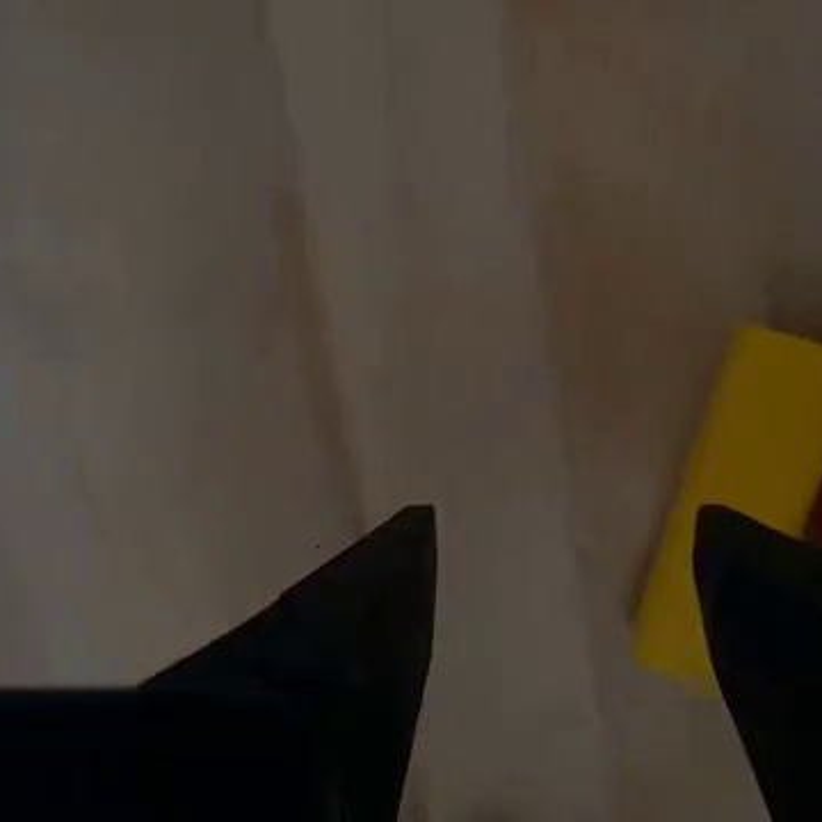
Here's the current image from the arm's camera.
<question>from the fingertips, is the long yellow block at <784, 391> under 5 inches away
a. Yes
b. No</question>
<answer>a</answer>
